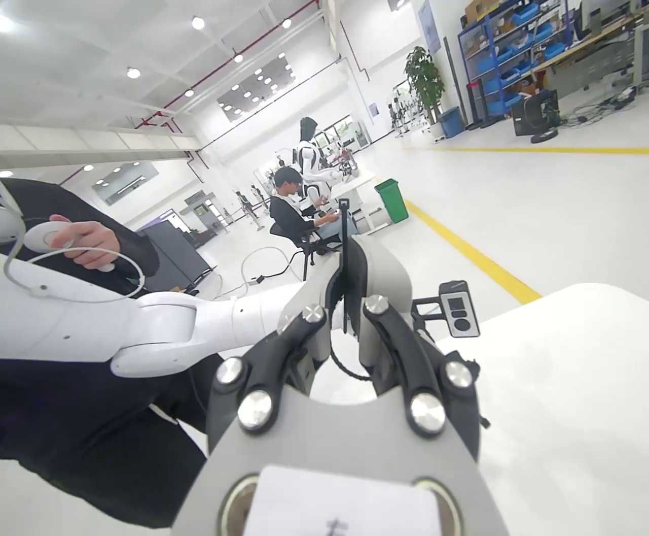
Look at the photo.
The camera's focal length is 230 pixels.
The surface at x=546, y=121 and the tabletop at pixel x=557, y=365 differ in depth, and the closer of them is the tabletop at pixel x=557, y=365.
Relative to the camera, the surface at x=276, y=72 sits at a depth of 5.6 m.
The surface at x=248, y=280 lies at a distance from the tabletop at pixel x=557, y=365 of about 3.7 m.
